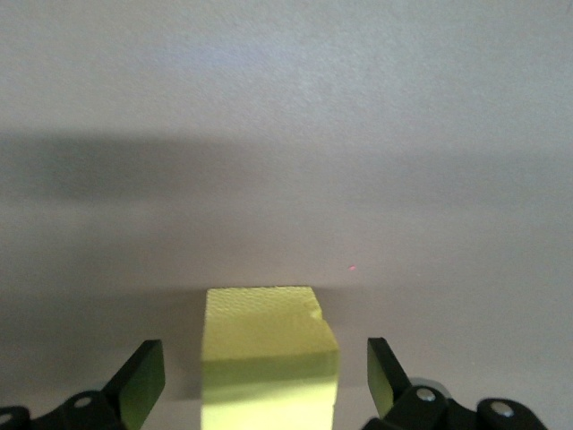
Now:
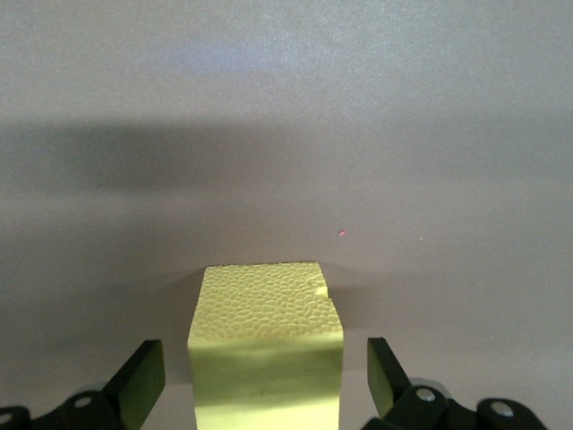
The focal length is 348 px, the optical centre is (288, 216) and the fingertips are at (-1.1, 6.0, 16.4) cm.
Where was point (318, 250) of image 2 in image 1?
[313, 273]
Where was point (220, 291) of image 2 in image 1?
[225, 312]
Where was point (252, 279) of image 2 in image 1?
[253, 301]
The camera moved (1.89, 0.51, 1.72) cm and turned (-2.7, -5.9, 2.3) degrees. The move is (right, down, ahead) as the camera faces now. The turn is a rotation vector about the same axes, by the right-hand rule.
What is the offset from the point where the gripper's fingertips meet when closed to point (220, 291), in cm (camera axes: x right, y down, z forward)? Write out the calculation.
In image 1: (225, 312)
Lens distortion: small
With the camera's turn undone = (225, 312) rotated by (2.7, 5.9, -2.3) degrees = (265, 295)
Shift in x = 265 - 220 = 45 px
Pixels from centre = 265 - 288 = -23 px
Depth = (focal length * move right - pixels from centre * move ahead) / shift = (348 * 1.89 - (-23) * 1.72) / 45 = (657.72 - (-39.56)) / 45 = 697.28 / 45 = 15.5 cm
Right of the camera = (x - centre x) * depth / focal length = (220 - 288) * 15.5 / 348 = -3.0 cm
Down from the camera = (y - centre y) * depth / focal length = (291 - 216) * 15.5 / 348 = 3.3 cm
From the fingertips = (right, down, depth) - fingertips = (-3.0, 3.3, 15.5) - (-1.1, 6.0, 16.4) = (-1.9, -2.7, -0.9) cm
If I closed now, would that point be between the fingertips? no
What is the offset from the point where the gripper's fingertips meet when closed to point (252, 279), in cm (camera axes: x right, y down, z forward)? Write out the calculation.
In image 1: (253, 301)
Lens distortion: small
With the camera's turn undone = (253, 301) rotated by (2.7, 5.9, -2.3) degrees = (292, 284)
Shift in x = 292 - 252 = 40 px
Pixels from centre = 292 - 288 = 4 px
Depth = (focal length * move right - pixels from centre * move ahead) / shift = (348 * 1.89 - 4 * 1.72) / 40 = (657.72 - 6.88) / 40 = 650.84 / 40 = 16.3 cm
Right of the camera = (x - centre x) * depth / focal length = (252 - 288) * 16.3 / 348 = -1.7 cm
Down from the camera = (y - centre y) * depth / focal length = (279 - 216) * 16.3 / 348 = 3.0 cm
From the fingertips = (right, down, depth) - fingertips = (-1.7, 3.0, 16.3) - (-1.1, 6.0, 16.4) = (-0.6, -3.0, -0.1) cm
If I closed now, would that point be between the fingertips? no
